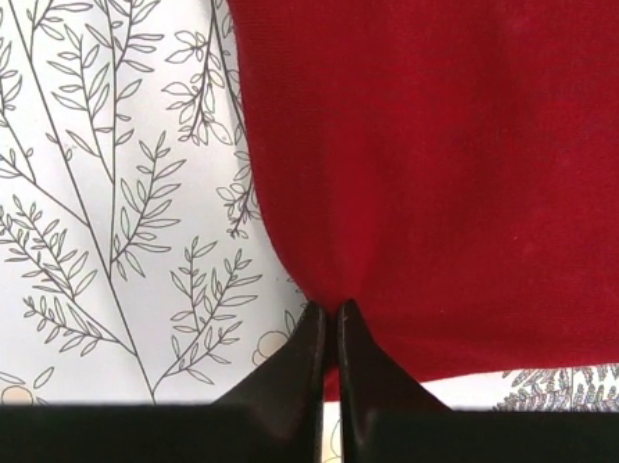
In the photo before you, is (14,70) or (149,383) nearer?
(14,70)

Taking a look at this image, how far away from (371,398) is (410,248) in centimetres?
6.5

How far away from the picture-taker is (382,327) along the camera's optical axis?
0.482ft

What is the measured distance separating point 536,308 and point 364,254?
0.05 meters

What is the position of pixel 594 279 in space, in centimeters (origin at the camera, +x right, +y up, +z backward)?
(7.8, -1.3, -14.4)

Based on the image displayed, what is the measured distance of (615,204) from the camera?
0.14m

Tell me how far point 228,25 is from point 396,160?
50 mm

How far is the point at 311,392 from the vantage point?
0.09 metres

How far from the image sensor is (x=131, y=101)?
133mm

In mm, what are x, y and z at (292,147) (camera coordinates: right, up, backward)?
(-4, 20, -132)

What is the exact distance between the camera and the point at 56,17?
0.413 ft

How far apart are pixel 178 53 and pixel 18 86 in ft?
0.13

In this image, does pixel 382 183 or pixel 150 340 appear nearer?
pixel 382 183

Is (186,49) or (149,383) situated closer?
(186,49)

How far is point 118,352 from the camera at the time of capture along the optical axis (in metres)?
0.16

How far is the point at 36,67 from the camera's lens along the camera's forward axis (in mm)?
130

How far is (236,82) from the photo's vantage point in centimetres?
13.2

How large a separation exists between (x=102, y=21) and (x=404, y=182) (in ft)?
0.26

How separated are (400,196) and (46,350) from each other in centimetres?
10.8

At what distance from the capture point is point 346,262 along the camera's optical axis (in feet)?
0.46

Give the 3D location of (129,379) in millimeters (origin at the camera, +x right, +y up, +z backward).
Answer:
(-52, -43, -160)
